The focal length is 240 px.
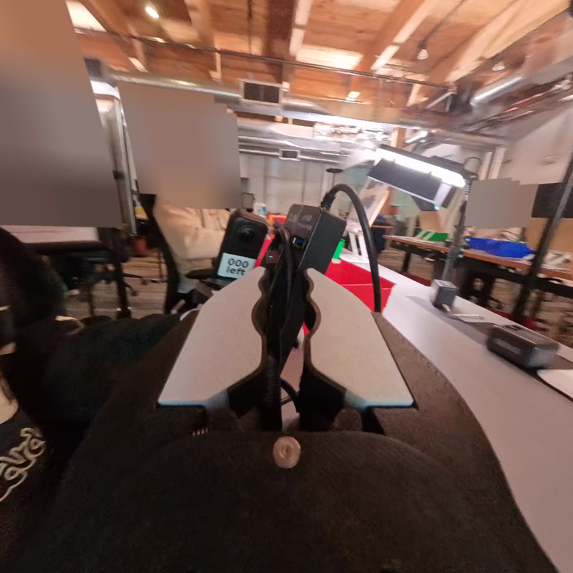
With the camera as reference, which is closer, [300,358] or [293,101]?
[300,358]

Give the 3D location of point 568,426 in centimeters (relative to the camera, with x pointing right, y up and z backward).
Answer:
(33.8, -16.8, -28.8)

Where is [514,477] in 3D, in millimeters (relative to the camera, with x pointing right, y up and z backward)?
(212, -178, -223)

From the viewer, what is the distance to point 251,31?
358.5cm

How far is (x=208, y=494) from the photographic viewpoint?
4.4 centimetres

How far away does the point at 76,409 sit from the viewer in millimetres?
256

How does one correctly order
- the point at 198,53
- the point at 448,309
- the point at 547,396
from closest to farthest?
the point at 547,396 < the point at 448,309 < the point at 198,53

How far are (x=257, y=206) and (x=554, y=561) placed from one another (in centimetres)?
357.4

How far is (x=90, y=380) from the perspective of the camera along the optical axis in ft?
0.852

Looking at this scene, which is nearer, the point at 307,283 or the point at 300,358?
the point at 307,283

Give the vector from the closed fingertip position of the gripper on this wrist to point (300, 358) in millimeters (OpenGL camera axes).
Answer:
(22, -120, -229)

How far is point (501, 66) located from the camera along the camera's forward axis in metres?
3.600

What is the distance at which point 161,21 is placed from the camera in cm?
345.8

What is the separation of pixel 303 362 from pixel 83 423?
31.3 cm

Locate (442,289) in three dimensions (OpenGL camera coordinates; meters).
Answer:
(0.408, -0.007, -0.629)

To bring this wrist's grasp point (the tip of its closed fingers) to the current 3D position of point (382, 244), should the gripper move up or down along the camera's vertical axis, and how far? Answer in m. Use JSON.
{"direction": "up", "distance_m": 0.792}

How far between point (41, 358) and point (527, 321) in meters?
2.583

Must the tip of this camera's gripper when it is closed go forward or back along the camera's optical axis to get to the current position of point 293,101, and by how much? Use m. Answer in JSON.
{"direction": "forward", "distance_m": 3.972}

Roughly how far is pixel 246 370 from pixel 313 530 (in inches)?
1.52

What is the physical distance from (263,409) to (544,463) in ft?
1.013

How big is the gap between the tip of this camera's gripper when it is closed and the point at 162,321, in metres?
0.198

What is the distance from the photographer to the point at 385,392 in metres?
0.066

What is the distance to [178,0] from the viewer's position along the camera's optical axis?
311.9 cm

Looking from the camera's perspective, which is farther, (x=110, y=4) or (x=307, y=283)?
(x=110, y=4)

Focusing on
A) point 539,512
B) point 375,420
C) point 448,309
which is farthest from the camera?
point 448,309

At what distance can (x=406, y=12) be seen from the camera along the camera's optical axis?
2753 millimetres

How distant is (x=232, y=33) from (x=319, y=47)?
1.341 m
